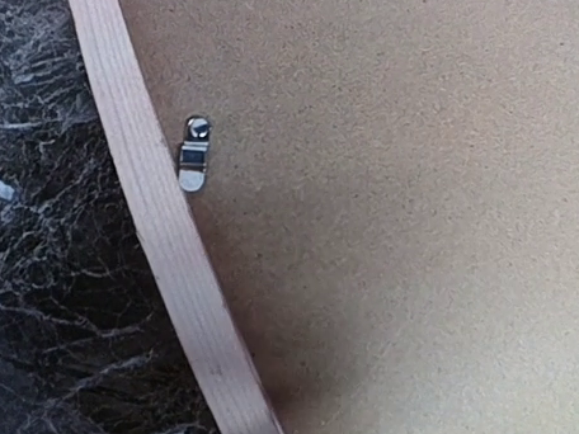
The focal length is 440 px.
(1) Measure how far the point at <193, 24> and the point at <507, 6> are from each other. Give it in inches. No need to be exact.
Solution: 6 inches
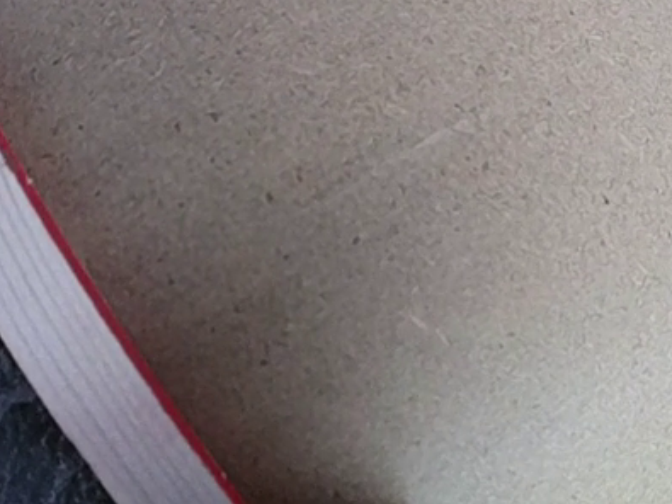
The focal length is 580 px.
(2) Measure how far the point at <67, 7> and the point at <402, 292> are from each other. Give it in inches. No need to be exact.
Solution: 3 inches
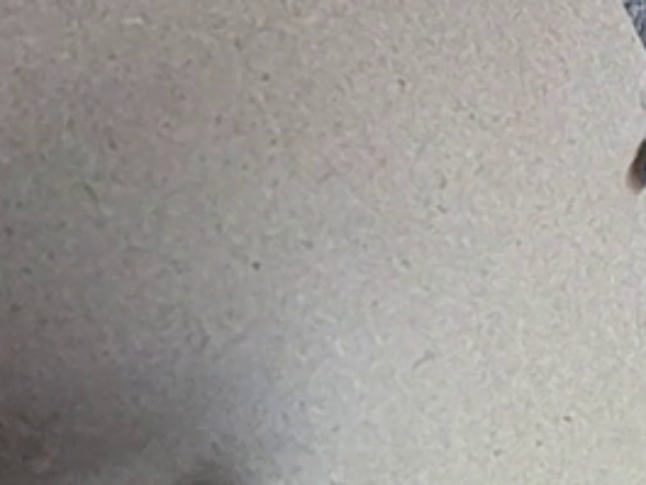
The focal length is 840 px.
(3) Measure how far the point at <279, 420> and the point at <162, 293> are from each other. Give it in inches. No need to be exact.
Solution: 1 inch
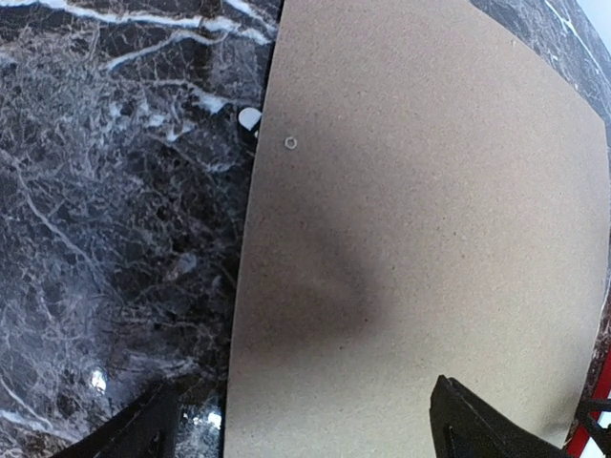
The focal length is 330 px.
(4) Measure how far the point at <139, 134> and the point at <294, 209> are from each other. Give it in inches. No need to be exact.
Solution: 2 inches
